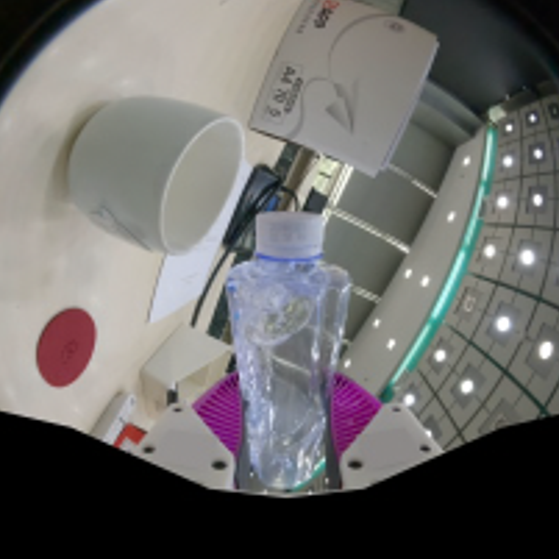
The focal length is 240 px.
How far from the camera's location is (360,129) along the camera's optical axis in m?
0.289

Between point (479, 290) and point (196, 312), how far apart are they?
10.044 feet

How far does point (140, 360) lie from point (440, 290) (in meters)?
3.730

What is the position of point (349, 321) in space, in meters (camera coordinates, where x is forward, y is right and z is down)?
(5.697, 1.685, 1.019)

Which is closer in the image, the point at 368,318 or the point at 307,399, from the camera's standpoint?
the point at 307,399

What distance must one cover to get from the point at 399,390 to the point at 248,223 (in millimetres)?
3533

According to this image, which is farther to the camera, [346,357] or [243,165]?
[346,357]

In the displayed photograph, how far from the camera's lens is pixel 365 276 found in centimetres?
521.7

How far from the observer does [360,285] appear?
5.317 meters

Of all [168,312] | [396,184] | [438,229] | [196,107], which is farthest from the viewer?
[396,184]

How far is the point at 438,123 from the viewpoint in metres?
3.145

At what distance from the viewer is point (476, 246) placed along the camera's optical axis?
2.496 meters

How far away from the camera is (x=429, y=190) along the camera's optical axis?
423.6cm

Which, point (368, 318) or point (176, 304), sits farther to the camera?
point (368, 318)

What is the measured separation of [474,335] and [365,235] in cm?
332.3

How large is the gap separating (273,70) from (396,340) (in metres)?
4.219

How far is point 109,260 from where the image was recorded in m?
0.191

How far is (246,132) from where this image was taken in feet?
1.125

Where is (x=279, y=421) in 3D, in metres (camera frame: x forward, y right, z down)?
(0.108, -0.001, 0.072)

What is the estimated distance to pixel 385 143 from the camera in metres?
0.289

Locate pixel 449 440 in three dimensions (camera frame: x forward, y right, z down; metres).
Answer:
(1.491, 1.647, 1.607)

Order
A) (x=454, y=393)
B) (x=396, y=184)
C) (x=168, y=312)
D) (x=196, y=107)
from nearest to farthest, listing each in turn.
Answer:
(x=196, y=107) → (x=168, y=312) → (x=454, y=393) → (x=396, y=184)

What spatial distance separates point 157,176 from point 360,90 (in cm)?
32.5
